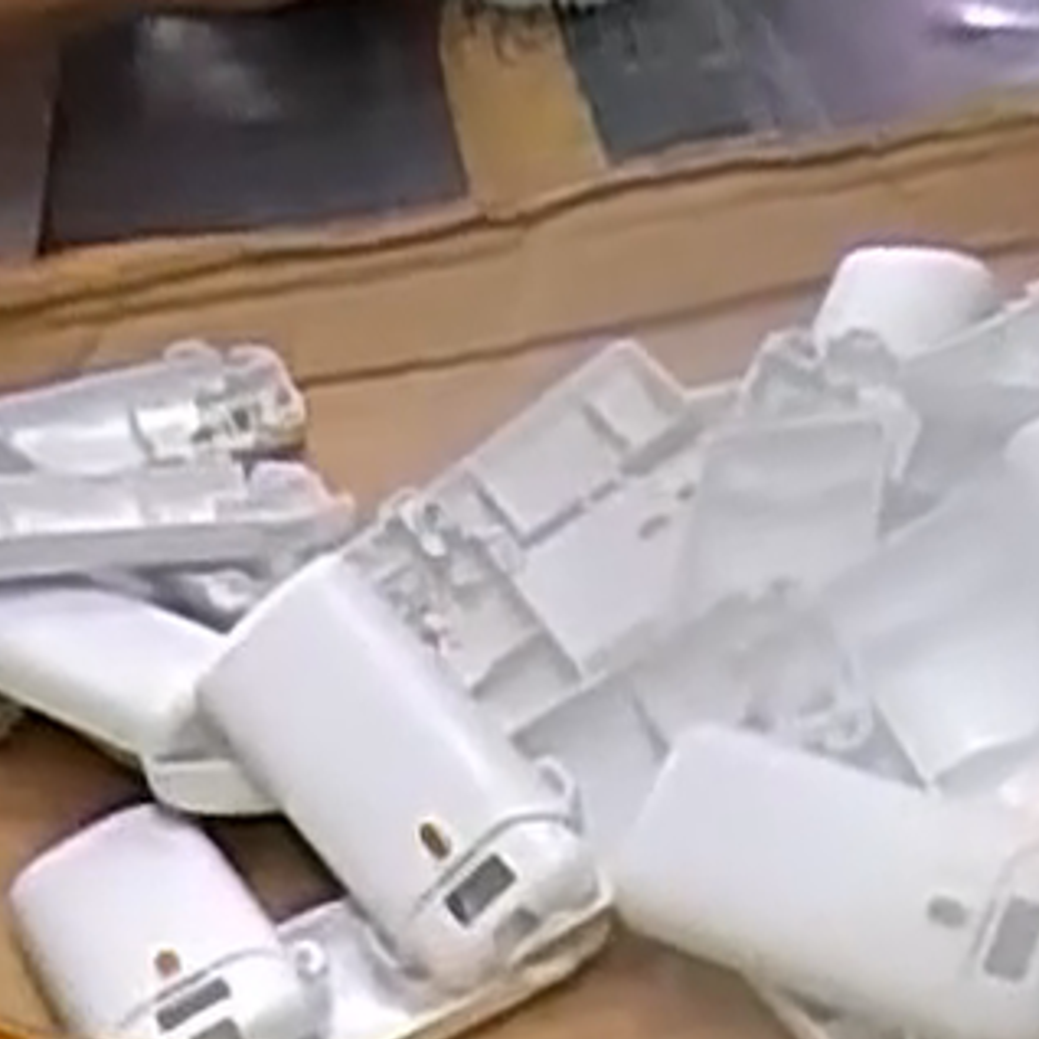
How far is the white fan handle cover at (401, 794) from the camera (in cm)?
52.8
